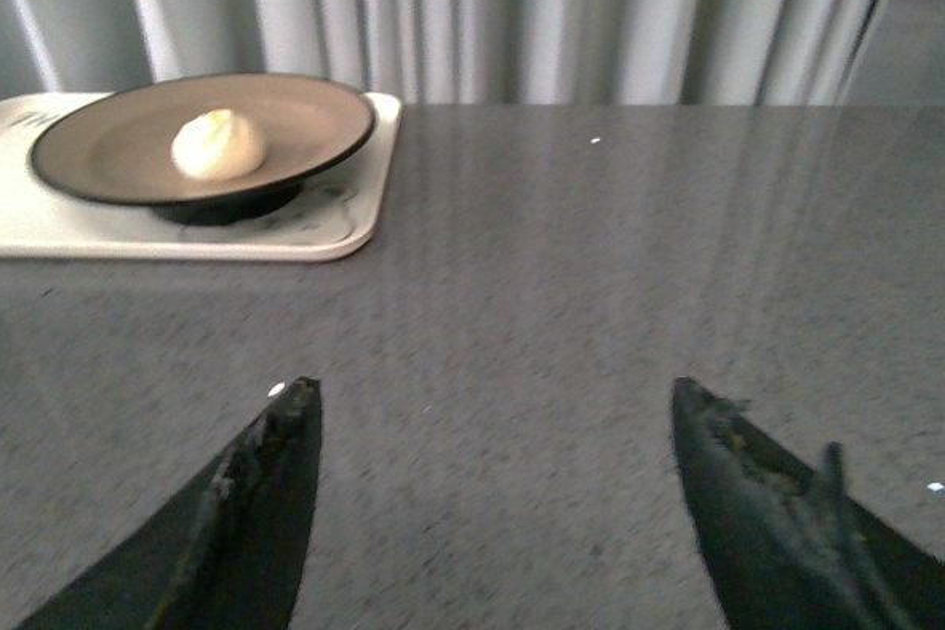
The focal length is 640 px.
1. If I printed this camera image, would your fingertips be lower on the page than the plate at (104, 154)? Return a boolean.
True
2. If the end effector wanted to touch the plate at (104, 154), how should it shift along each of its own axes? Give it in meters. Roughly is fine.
0.24 left, 0.09 down and 0.34 forward
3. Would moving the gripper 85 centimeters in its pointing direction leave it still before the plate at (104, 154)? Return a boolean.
False
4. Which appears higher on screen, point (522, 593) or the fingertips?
The fingertips
